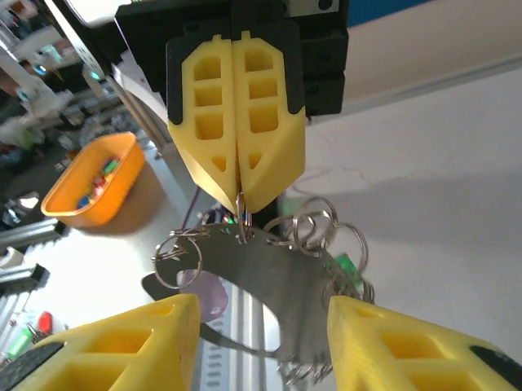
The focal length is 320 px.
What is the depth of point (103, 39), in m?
0.40
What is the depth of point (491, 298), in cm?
36.5
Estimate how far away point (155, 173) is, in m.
0.74
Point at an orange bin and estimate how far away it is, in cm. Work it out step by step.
Location: (75, 182)
Edge pixels: (66, 224), (133, 135)
Apparent span = √((133 - 66)² + (224 - 135)²) = 111 px
True span ≈ 24.7 cm
Distance = focal length · true span / apparent span = 320 · 24.7 / 111 = 71.2 cm
